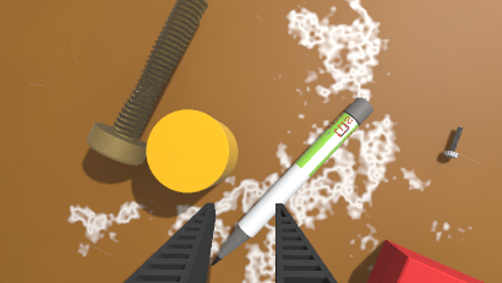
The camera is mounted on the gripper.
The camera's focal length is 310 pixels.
[request] Distance from the jaw tips to the bolt near <149, 83> along the approach axis? Answer in a sentence.
[reply] Measured along the approach axis, the fingertips are short of the bolt near <149, 83> by 0.072 meters.
[request] how much further forward from fingertips to the bolt near <454, 143>
Answer in a sentence.
[reply] For the fingertips to be even with the bolt near <454, 143>, the arm must advance 0.063 meters.
[request] Estimate the distance from the camera to the cylinder near <190, 151>. Answer in a sentence.
[reply] Looking through the camera, the cylinder near <190, 151> is about 0.150 meters away.
